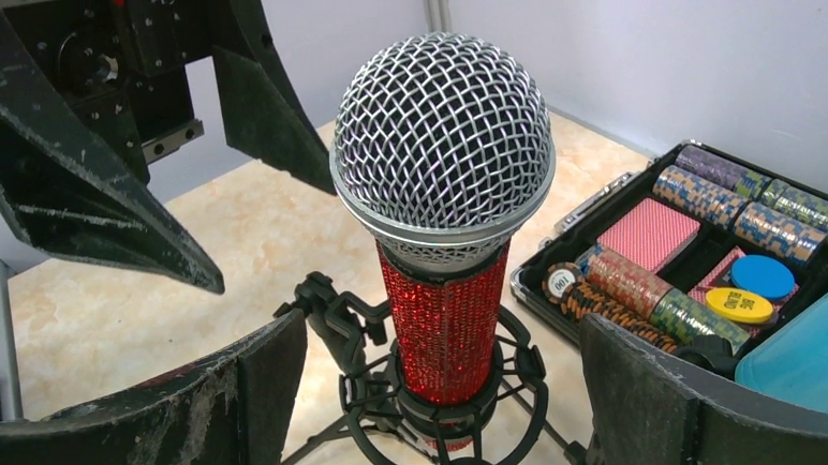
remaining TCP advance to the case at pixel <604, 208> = 27 centimeters
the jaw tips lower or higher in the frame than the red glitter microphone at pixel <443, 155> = lower
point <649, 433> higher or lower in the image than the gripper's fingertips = lower
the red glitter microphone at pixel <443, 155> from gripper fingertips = 7 centimeters
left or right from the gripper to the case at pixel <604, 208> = right
